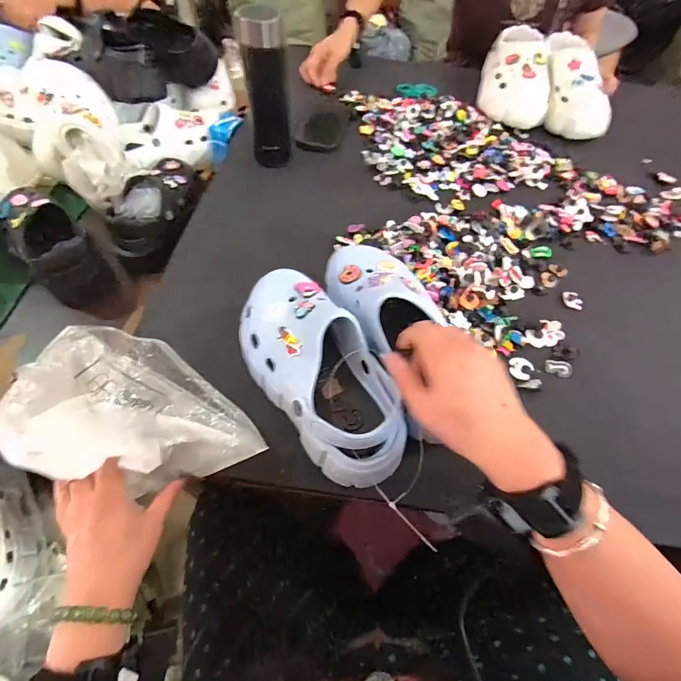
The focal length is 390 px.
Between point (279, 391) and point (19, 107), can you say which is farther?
point (19, 107)

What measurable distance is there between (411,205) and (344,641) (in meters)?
0.618

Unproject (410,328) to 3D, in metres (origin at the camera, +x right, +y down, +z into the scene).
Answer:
(0.063, -0.011, 0.347)

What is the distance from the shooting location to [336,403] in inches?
14.88

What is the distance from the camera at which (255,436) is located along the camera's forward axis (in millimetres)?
391

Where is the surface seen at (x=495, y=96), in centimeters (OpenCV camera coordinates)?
(30.4, -47.7, 75.6)

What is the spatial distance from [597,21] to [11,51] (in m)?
1.395

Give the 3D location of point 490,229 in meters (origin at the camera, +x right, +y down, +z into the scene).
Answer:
(0.226, -0.167, 0.581)

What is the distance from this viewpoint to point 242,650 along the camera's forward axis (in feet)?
1.476

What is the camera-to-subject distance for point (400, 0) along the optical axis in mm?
2036

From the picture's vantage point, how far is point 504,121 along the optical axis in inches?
29.41

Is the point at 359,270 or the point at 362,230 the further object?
the point at 362,230

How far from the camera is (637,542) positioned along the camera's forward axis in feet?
0.950

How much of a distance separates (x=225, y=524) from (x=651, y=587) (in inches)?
18.28

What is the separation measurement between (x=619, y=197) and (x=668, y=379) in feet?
1.438

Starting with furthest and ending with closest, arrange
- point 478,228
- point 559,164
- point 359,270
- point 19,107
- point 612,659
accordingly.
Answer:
point 19,107, point 559,164, point 478,228, point 359,270, point 612,659

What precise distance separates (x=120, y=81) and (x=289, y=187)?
39.9cm

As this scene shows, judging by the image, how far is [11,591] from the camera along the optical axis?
578 mm

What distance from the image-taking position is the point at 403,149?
27.57 inches

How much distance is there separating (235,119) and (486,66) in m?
0.546

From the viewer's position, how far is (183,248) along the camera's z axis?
0.573 metres

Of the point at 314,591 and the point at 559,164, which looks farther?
the point at 559,164

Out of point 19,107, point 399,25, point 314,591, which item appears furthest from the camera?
point 399,25
